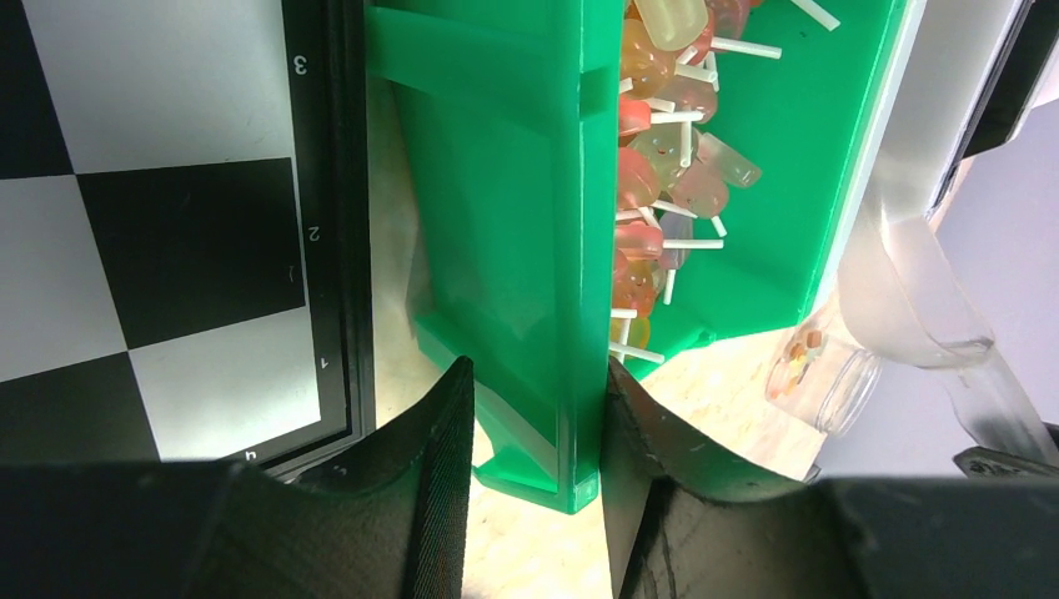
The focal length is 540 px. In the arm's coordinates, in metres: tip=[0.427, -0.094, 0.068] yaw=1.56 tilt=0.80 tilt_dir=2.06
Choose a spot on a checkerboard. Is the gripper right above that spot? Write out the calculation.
Checkerboard: pixel (170, 361)
Spot straight below the gripper: (442, 304)
Offset right in the picture ≈ -0.077 m
Offset up in the picture ≈ 0.024 m, after correcting for the viewing angle (in raw pixels, the point is below the landing spot)
Picture right, in the arm's axes = (cos(yaw), sin(yaw)) = (cos(1.56), sin(1.56)) = (0.011, 1.000)
Picture up, in the arm's axes = (-sin(yaw), cos(yaw)) = (-1.000, 0.011)
Move = offset right × picture right + offset up × picture up = -0.077 × (0.011, 1.000) + 0.024 × (-1.000, 0.011) = (-0.025, -0.077) m
Target = tip + move = (0.427, -0.094) + (-0.025, -0.077) = (0.402, -0.171) m
Length of the move = √((-0.025)² + (-0.077)²) = 0.081 m
Lined up (within 0.02 m)? 0.081 ≥ 0.02, so no
